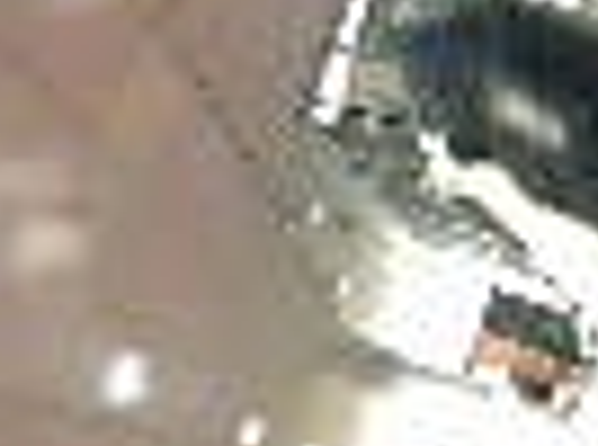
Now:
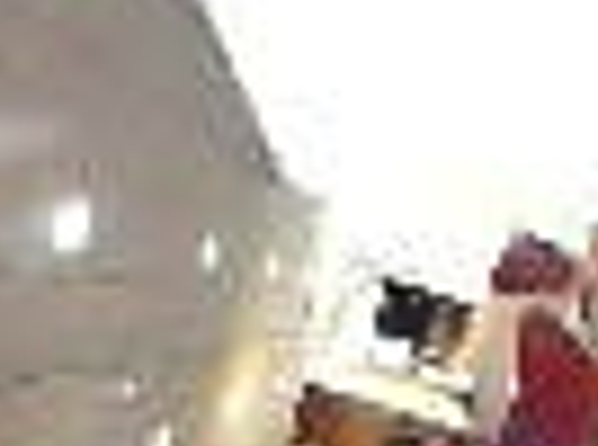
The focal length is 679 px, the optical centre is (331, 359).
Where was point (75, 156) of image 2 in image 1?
[138, 309]
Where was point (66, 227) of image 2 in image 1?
[117, 379]
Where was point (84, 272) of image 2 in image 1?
[126, 427]
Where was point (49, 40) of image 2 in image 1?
[133, 198]
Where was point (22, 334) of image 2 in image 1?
out of view
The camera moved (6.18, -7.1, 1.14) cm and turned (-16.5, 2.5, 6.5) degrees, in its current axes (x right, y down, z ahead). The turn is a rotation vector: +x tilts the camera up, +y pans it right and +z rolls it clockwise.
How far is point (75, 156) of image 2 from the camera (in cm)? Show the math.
In image 1: (138, 309)
Lens distortion: too large to triangulate
Depth ~ 325.4 cm
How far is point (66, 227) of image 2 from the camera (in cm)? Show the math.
In image 1: (117, 379)
Lens distortion: too large to triangulate
Depth ~ 336.5 cm
